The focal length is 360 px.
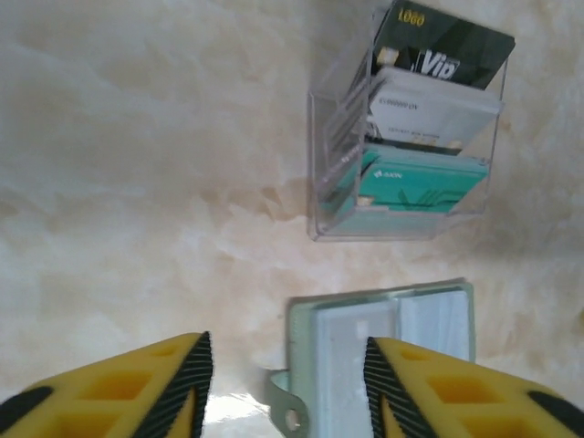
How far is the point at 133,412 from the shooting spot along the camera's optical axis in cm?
5.8

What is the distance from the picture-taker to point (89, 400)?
0.200 feet

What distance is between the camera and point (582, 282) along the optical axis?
1.167 feet

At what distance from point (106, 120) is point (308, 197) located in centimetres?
12.1

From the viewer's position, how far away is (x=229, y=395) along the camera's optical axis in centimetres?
20.4

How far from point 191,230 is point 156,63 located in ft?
0.301

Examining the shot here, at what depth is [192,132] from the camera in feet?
0.652

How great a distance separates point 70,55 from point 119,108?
3.2 cm

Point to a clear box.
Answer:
(315,164)

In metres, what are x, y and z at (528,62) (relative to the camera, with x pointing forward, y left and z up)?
(0.326, -0.223, 0.147)

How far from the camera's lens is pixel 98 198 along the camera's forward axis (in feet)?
0.586

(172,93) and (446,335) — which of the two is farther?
(446,335)

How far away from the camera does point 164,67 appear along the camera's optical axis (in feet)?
0.634

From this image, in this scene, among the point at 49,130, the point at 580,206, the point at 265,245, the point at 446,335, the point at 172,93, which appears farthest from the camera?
the point at 580,206

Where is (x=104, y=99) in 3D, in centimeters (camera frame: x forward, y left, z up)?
(18.1, 9.2, 6.2)

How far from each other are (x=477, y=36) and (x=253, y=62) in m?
0.124

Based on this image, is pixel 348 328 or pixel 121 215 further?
pixel 348 328

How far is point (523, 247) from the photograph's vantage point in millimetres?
318
